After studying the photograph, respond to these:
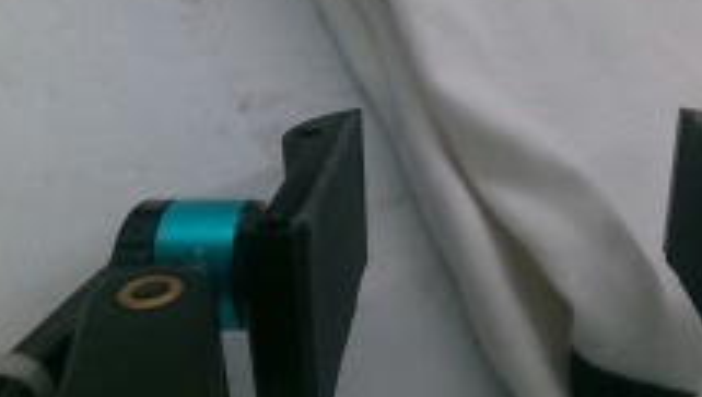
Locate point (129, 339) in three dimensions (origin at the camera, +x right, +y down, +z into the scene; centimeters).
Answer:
(-1.9, 1.2, 6.6)

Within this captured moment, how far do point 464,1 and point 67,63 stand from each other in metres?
0.069

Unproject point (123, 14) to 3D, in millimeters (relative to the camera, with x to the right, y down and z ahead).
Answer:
(-40, -33, 130)

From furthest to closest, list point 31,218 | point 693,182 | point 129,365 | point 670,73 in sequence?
point 670,73, point 31,218, point 693,182, point 129,365

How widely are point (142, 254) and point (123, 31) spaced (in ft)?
0.207

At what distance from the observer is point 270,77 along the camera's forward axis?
0.426 ft

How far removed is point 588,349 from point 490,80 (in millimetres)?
49

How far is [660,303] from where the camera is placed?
0.098m

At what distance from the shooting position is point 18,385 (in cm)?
6.8

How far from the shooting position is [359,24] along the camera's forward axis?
0.130 meters

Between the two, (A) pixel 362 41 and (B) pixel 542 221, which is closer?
(B) pixel 542 221

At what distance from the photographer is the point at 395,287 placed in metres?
0.116

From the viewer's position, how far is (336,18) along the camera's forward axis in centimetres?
13.3

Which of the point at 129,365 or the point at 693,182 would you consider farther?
the point at 693,182

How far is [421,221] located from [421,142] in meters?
0.012

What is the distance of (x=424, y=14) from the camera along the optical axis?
0.397 feet

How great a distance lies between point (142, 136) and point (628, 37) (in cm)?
9.7

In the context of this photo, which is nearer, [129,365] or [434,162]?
[129,365]

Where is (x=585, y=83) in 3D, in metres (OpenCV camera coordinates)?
(0.045, -0.022, 0.130)

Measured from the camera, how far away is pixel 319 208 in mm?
78

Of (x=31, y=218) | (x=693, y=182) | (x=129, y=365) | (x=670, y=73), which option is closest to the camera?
(x=129, y=365)

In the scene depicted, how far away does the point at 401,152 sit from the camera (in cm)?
11.4
